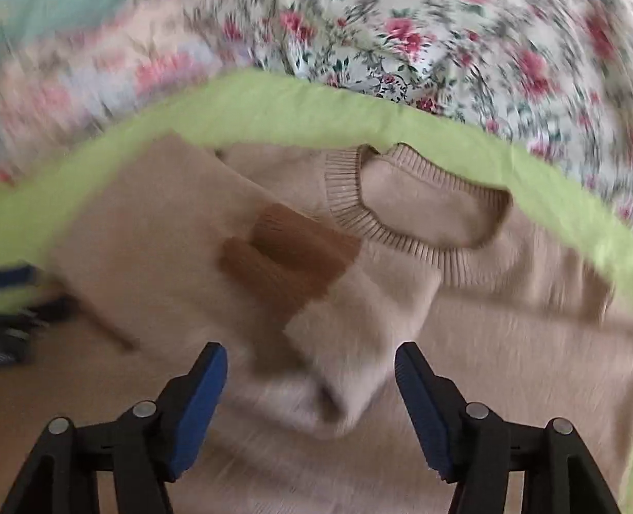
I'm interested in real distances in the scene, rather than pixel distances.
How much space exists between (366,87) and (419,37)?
10.4cm

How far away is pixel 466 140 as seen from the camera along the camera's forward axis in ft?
0.971

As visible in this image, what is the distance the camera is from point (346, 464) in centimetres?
12.5

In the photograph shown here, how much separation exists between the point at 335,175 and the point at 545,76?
262 mm

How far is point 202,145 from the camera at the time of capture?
0.303 meters

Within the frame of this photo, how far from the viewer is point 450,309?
0.178 m

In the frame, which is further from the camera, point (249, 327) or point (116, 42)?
point (116, 42)

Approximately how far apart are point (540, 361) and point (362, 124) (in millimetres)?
273

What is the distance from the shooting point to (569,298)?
0.179m

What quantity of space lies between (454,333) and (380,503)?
10.2 cm

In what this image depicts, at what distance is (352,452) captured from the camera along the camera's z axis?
0.418ft

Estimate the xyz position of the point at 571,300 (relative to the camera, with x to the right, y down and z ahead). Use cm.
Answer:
(19.0, 3.0, 17.8)

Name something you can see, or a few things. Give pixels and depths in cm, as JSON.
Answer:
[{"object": "beige knit sweater", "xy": [493, 338], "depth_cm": 16.5}, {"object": "floral quilt", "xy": [467, 30], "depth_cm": 24.6}]

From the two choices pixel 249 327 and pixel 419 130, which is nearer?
pixel 249 327

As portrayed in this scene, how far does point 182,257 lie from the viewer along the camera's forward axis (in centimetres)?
18.2

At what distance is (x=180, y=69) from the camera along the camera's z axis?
378 millimetres

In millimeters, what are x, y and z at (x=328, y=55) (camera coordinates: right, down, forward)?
(17, -269, 360)

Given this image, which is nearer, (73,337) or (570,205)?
(73,337)
